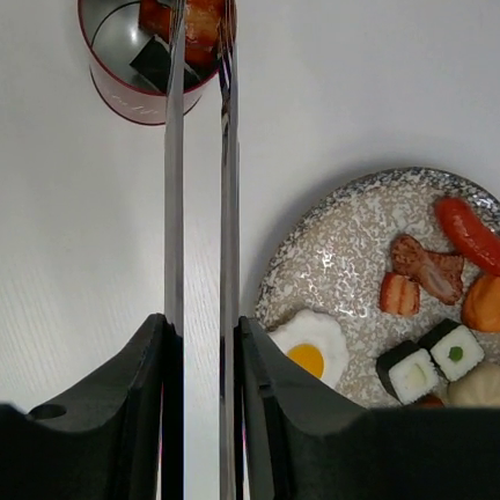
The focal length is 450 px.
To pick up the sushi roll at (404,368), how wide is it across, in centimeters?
4.4 centimeters
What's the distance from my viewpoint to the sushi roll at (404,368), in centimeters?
37.1 centimeters
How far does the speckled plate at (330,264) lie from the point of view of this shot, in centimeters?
37.0 centimeters
